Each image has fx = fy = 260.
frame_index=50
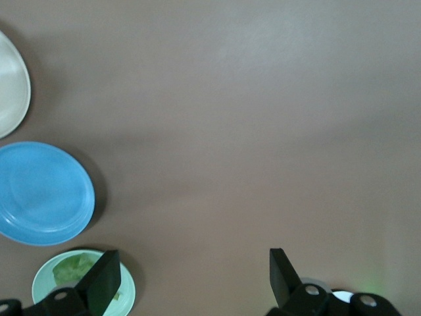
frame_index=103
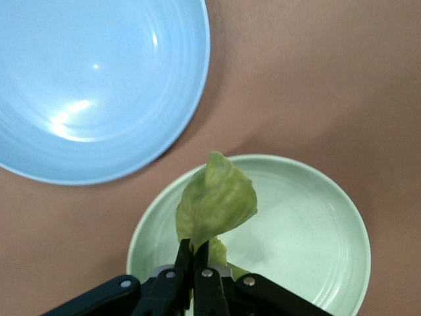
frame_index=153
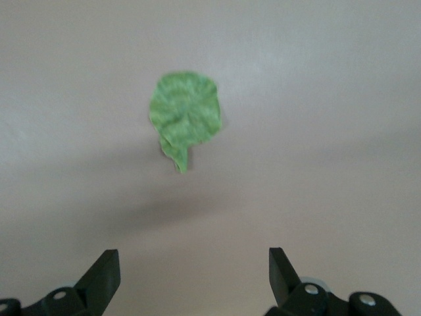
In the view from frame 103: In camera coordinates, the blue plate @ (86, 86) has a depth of 19.7 cm.
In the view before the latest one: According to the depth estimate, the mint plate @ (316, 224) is 21.9 cm from the camera.
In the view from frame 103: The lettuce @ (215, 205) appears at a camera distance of 13.9 cm.
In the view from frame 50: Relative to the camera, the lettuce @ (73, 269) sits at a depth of 49.3 cm.
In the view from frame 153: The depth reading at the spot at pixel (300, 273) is 44.1 cm.
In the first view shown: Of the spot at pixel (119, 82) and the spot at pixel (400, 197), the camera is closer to the spot at pixel (119, 82).
